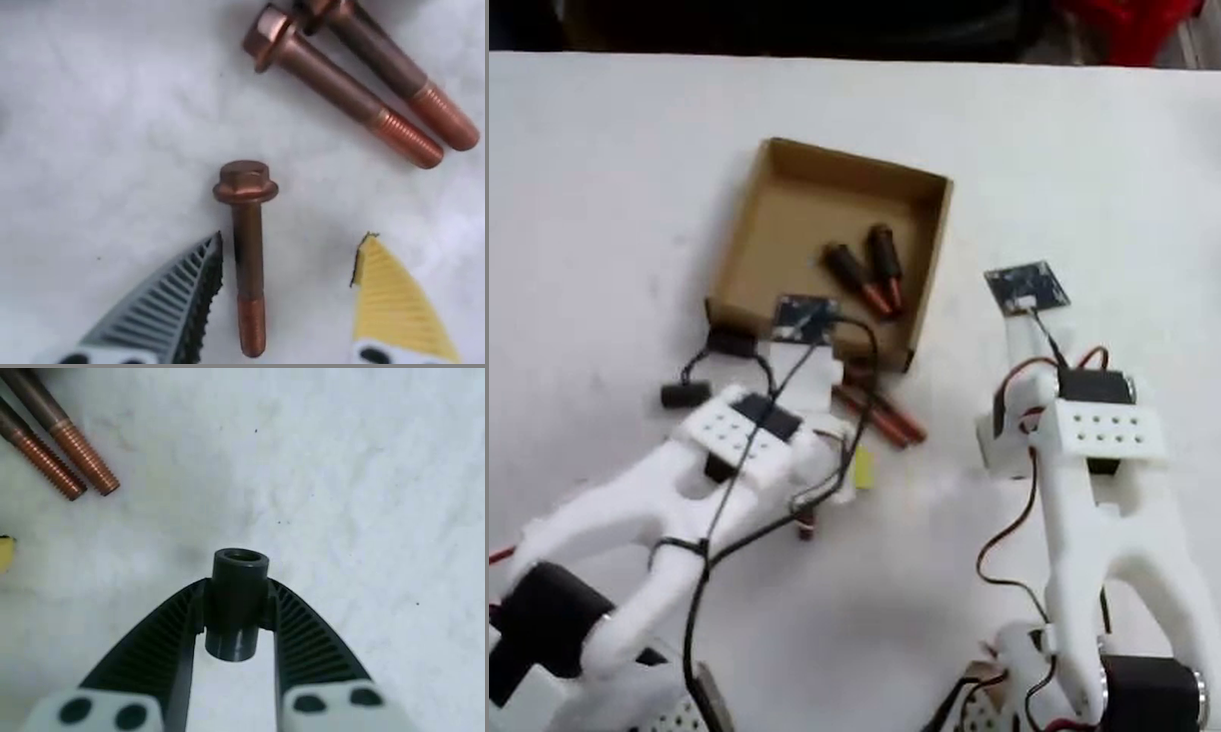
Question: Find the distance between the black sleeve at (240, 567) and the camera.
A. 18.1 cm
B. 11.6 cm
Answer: B. 11.6 cm

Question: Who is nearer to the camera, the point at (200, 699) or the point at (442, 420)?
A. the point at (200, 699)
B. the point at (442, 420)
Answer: B. the point at (442, 420)

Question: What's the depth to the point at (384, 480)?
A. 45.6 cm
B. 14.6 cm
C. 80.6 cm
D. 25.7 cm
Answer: B. 14.6 cm

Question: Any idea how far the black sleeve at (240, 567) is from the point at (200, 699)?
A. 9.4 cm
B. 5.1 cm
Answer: A. 9.4 cm

